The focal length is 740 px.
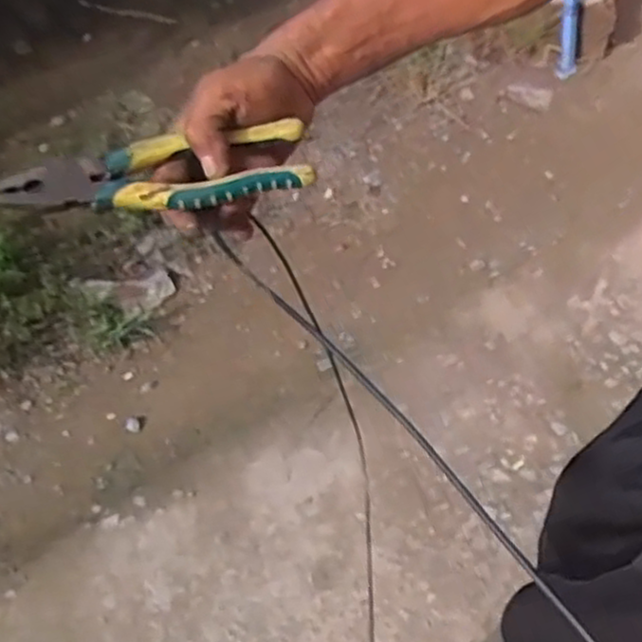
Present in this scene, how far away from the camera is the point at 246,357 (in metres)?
1.686

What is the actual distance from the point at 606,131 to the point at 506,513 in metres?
1.185

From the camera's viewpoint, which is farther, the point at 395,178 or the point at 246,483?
the point at 395,178

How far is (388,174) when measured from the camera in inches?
76.34

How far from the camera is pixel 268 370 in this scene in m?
1.663

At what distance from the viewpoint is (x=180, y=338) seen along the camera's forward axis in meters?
1.703

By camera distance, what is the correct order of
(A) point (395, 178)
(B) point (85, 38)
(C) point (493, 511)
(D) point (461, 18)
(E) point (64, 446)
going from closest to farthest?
1. (D) point (461, 18)
2. (C) point (493, 511)
3. (E) point (64, 446)
4. (A) point (395, 178)
5. (B) point (85, 38)

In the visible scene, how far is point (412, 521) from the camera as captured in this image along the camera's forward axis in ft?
4.645

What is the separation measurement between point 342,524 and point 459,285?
0.647 metres

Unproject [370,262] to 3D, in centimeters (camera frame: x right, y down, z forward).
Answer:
(11.9, -14.2, 178.4)

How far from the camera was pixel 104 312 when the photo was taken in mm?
1686

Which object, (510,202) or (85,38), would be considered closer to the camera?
(510,202)

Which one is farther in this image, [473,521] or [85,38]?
[85,38]

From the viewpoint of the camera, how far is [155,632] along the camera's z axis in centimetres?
133.5

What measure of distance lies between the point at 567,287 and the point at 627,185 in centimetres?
42.2

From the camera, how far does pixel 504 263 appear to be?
1799mm

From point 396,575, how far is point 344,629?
13.1 centimetres

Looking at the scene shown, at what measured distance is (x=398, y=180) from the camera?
6.326ft

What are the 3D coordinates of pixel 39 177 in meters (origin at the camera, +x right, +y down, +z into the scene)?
(-0.175, -0.089, 0.467)

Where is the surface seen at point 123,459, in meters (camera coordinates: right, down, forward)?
(-0.399, 0.280, 1.530)

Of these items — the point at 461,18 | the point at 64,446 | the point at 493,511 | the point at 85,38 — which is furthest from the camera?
the point at 85,38

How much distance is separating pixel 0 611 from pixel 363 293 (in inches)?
38.06

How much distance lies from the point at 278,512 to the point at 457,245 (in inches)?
30.87
